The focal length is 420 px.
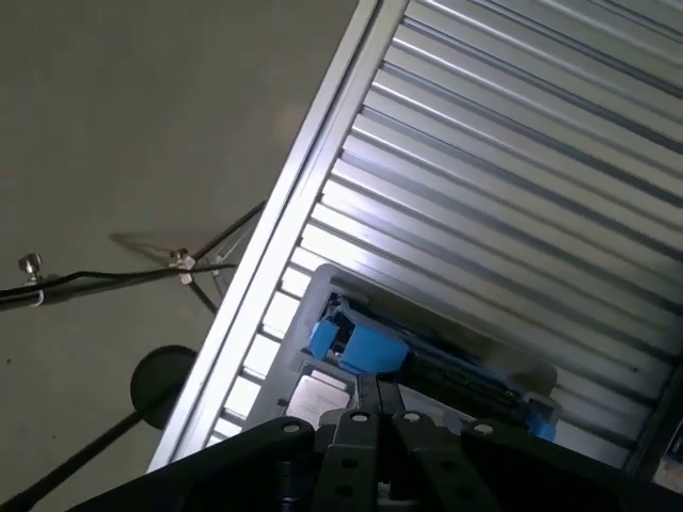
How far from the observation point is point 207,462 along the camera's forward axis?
8.7 centimetres

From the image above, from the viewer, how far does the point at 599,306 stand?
1.126 feet

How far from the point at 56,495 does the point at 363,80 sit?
148.8 centimetres

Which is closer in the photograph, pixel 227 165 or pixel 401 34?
pixel 401 34

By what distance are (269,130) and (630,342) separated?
1026mm

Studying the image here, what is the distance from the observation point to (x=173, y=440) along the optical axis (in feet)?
1.160

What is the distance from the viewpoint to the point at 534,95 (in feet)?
1.115

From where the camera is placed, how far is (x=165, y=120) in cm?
116.5

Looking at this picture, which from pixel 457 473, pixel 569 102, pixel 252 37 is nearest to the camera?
pixel 457 473

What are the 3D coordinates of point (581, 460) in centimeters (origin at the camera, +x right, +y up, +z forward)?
(5.2, -4.4, 9.0)

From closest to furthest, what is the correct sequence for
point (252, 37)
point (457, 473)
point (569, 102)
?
point (457, 473) → point (569, 102) → point (252, 37)

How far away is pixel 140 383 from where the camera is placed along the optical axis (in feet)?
3.772

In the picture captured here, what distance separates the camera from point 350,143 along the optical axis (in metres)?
0.344

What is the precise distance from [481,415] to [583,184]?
240mm

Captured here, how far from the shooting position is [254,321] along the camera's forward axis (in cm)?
34.9

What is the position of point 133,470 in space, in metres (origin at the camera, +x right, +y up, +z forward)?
(-0.613, -0.621, 1.210)

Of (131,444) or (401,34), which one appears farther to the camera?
(131,444)

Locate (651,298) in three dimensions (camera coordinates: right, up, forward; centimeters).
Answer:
(25.5, -3.3, 34.2)

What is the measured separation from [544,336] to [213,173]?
3.360 ft

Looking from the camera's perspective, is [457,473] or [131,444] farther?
[131,444]

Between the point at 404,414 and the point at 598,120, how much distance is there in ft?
1.097

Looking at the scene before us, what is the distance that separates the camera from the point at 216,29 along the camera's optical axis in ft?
3.802

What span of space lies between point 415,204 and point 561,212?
120mm
